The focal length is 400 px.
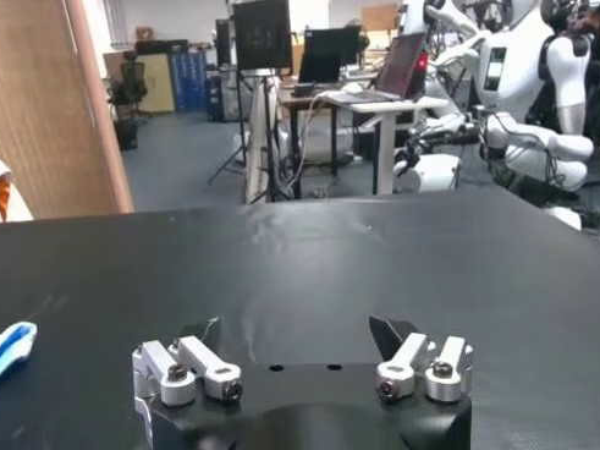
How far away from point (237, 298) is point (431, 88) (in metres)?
1.939

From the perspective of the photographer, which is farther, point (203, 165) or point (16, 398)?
point (203, 165)

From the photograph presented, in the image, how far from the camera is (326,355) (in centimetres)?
31.5

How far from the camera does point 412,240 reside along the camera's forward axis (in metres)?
0.499

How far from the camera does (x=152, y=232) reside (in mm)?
552

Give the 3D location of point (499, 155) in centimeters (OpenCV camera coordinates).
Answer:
(85.6, -29.7, 176.4)

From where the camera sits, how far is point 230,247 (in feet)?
1.638

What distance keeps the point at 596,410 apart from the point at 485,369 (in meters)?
0.065

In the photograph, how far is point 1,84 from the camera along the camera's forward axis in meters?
1.584

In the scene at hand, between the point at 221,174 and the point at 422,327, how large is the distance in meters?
3.398

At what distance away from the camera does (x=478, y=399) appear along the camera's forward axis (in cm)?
27.1

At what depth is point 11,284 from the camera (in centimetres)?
43.5

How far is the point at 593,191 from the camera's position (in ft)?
8.839

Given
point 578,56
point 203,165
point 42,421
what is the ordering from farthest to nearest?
point 203,165, point 578,56, point 42,421

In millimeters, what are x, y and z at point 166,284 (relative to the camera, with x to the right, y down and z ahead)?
(-144, 64, 423)

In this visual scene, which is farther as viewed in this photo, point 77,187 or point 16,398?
point 77,187

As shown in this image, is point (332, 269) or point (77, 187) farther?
point (77, 187)

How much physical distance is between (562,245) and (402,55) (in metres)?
1.476

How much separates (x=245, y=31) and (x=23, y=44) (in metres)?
1.049

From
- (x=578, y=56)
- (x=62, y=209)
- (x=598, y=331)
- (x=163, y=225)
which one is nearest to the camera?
(x=598, y=331)

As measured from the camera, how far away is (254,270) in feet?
1.447

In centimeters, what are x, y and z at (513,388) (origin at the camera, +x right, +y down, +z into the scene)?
(14.6, 11.2, 28.0)

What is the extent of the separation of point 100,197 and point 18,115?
0.495 m
